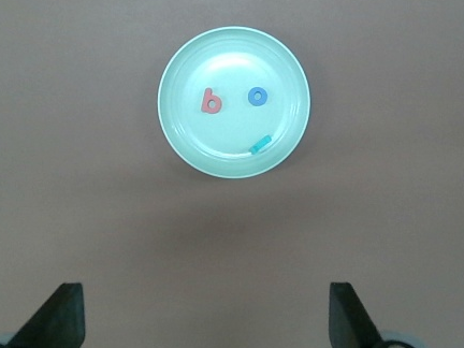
Query: I'd like to know the width of the blue plate at (234, 91).
Result: 0.197 m
